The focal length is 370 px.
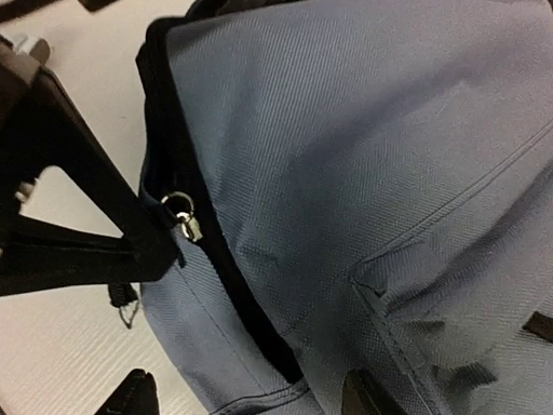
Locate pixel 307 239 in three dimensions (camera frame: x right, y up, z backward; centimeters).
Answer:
(1.3, -1.4, -16.0)

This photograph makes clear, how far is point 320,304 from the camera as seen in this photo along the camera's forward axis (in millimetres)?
156

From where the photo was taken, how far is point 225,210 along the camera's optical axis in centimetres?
15.4

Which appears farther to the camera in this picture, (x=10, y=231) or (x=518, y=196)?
(x=518, y=196)

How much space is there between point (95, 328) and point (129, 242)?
12.1 cm

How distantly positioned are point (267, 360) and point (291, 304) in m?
0.028

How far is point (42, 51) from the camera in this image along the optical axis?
26.8 cm

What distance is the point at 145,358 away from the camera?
0.208 metres

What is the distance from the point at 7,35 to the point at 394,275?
16.44 inches

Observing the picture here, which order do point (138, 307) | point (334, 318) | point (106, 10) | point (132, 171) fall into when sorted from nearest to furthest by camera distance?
point (334, 318)
point (138, 307)
point (132, 171)
point (106, 10)

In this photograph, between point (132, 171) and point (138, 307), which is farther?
point (132, 171)

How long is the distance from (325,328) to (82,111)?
0.806ft

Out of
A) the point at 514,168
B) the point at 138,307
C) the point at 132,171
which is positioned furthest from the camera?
the point at 132,171

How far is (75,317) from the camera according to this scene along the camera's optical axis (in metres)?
0.211

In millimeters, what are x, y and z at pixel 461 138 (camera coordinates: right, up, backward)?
(97, 35, -176)

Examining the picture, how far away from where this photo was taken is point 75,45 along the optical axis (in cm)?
29.0

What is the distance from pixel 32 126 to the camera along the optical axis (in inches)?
2.76

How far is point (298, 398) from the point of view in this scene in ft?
0.507

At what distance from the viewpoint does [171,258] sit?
0.138 m

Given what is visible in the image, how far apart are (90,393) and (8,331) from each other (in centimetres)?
7.4

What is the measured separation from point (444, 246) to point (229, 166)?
10.3cm

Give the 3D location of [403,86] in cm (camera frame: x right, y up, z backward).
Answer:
(6.4, 5.9, -17.2)

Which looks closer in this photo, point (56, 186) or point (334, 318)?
point (334, 318)
